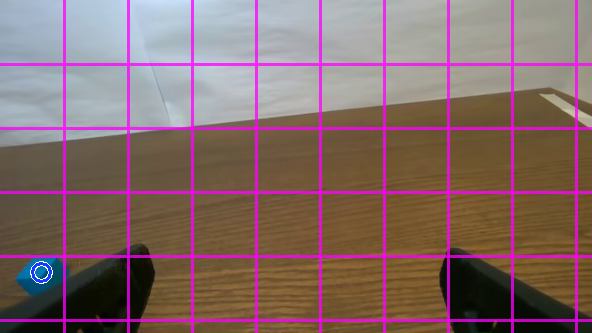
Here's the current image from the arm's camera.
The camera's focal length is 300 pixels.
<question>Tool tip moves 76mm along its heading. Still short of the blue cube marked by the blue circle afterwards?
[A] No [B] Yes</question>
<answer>[B] Yes</answer>
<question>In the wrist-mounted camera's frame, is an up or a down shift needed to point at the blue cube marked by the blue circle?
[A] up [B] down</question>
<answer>[B] down</answer>
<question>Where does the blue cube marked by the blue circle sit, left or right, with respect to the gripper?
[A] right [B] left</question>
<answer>[B] left</answer>
